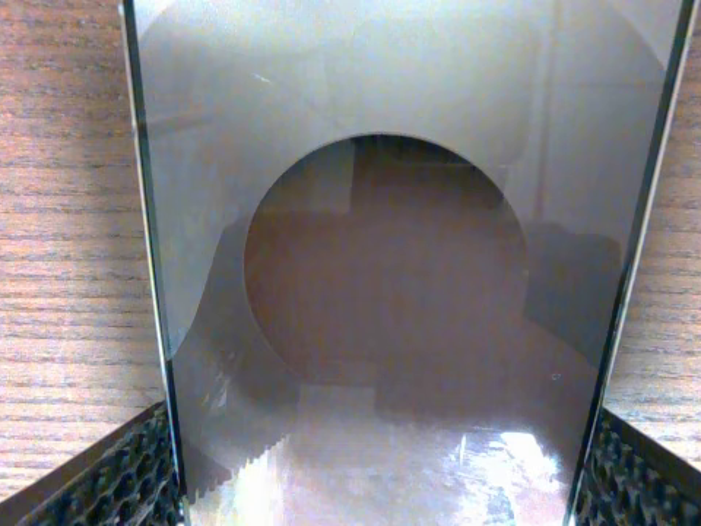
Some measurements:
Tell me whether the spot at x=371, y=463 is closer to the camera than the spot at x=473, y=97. no
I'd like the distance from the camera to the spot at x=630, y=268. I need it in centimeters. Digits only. 8.0
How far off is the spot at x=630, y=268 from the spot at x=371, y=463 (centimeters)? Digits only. 5.9
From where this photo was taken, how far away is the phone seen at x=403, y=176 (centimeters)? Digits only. 7.4
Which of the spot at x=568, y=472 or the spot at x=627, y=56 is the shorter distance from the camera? spot at x=627, y=56
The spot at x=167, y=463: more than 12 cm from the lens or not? no
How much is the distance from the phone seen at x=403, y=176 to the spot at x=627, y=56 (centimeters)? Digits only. 3.7
